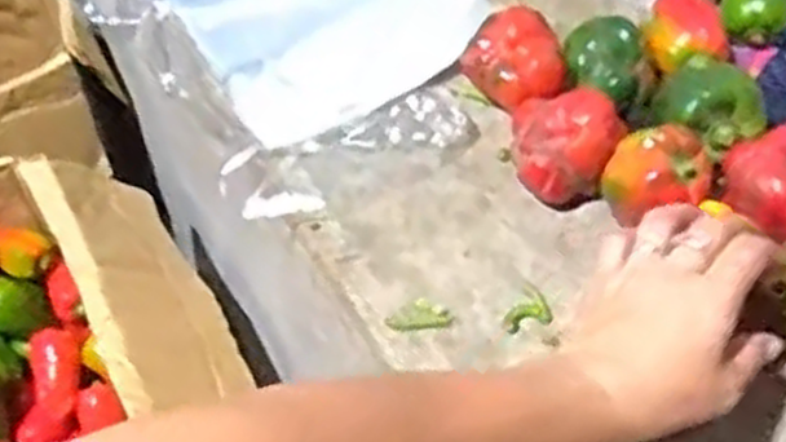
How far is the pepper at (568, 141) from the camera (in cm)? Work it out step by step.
Edge pixels: (568, 89), (568, 208)
Actual size ~ 6.9 cm
Size in the image = 208 - 89 = 119 px
Focal length ~ 1040 px
Distance from the camera = focal length * actual size / size in the image = 1040 * 6.9 / 119 = 60.3 cm
